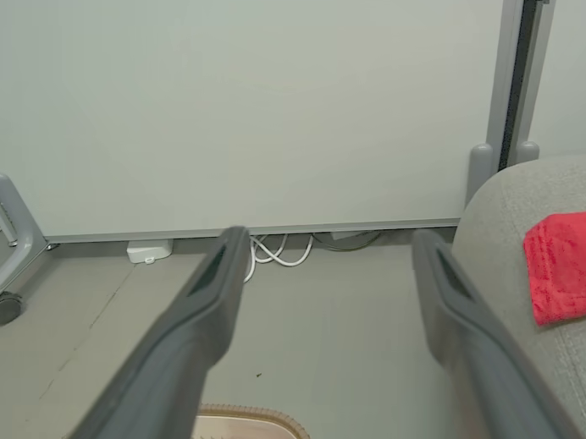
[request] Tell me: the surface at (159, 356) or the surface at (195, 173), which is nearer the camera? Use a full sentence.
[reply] Comparing the surface at (159, 356) with the surface at (195, 173), the nearer to the camera is the surface at (159, 356).
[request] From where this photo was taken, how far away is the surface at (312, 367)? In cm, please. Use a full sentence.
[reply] From where the picture was taken, the surface at (312, 367) is about 66.7 cm away.
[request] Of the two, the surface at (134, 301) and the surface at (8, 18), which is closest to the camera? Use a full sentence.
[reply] The nearer to the camera, of the surface at (134, 301) and the surface at (8, 18), is the surface at (8, 18).
